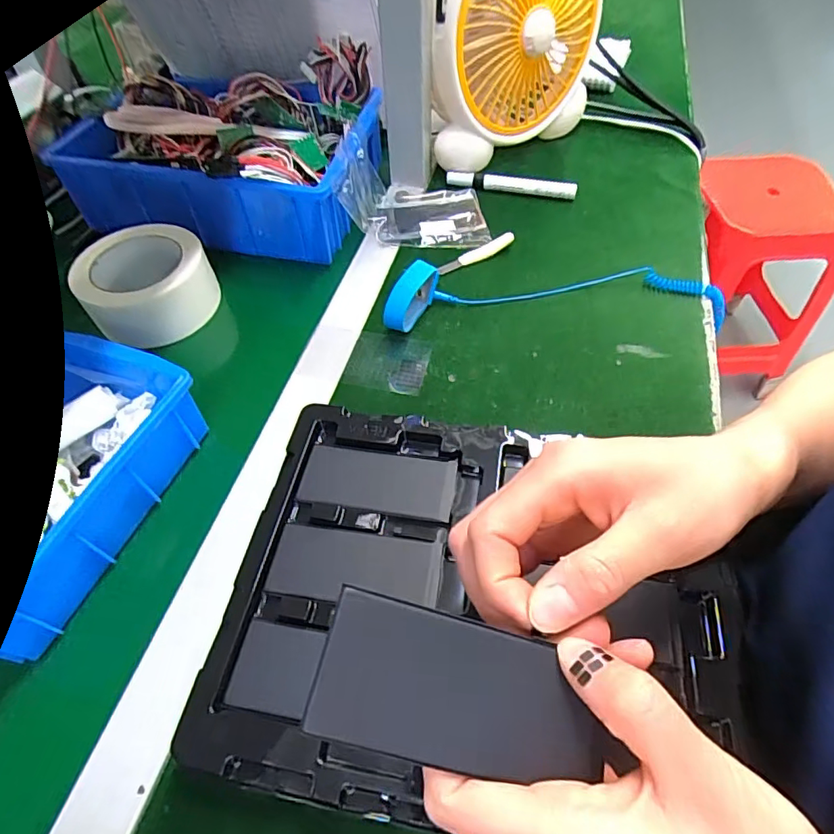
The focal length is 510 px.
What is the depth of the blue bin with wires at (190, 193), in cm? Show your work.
Edge pixels: (41, 158), (379, 124)
Physical span: about 34.8 cm
Span in the image = sqrt((379 - 41)^2 + (158 - 124)^2) = 340 px
Distance from the camera = focal length * physical span / span in the image = 510 * 34.8 / 340 = 52.2 cm
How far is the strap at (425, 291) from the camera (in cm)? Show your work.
Edge pixels: (388, 296), (722, 293)
Physical span: about 29.5 cm
Span in the image = sqrt((722 - 388)^2 + (296 - 293)^2) = 334 px
Distance from the camera = focal length * physical span / span in the image = 510 * 29.5 / 334 = 45.0 cm
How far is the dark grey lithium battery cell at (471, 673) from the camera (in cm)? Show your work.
Edge pixels: (320, 660), (602, 740)
Physical span: about 9.5 cm
Span in the image = sqrt((602 - 320)^2 + (740 - 660)^2) = 293 px
Distance from the camera = focal length * physical span / span in the image = 510 * 9.5 / 293 = 16.5 cm
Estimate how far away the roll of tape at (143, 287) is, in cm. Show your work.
Edge pixels: (67, 284), (219, 284)
Physical span: about 13.4 cm
Span in the image = 219 - 67 = 152 px
Distance from the camera = focal length * physical span / span in the image = 510 * 13.4 / 152 = 45.0 cm
